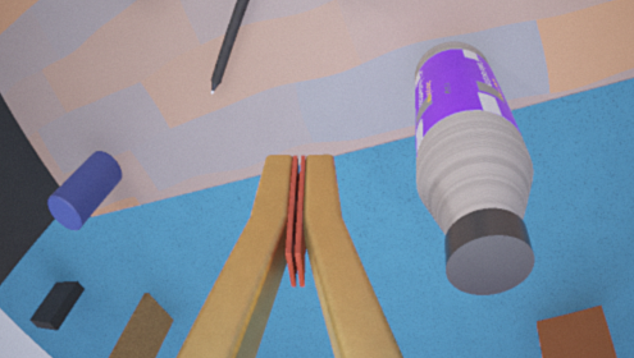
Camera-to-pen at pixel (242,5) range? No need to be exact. 9 in.
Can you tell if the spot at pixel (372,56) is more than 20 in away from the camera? No.
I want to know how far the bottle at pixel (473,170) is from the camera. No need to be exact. 6 in.
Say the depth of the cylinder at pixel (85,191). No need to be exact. 12 in.
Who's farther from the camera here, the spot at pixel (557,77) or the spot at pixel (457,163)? The spot at pixel (557,77).
